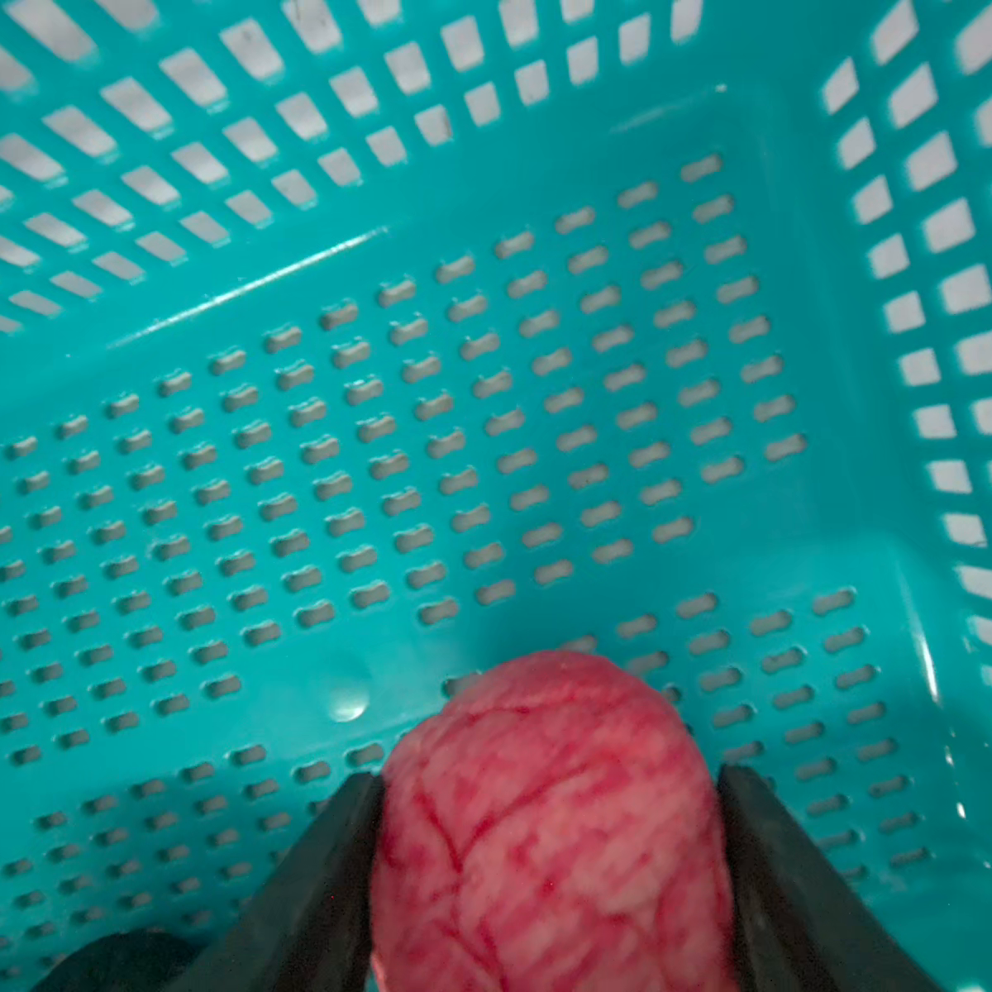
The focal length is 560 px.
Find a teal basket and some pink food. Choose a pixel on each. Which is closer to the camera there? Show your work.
Teal basket: at (789, 353), depth ≈ 12.6 cm
Pink food: at (552, 859), depth ≈ 6.8 cm
Depths: 6.8 < 12.6
Answer: pink food
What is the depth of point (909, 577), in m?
0.125
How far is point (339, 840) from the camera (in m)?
0.070
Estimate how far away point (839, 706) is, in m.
0.132
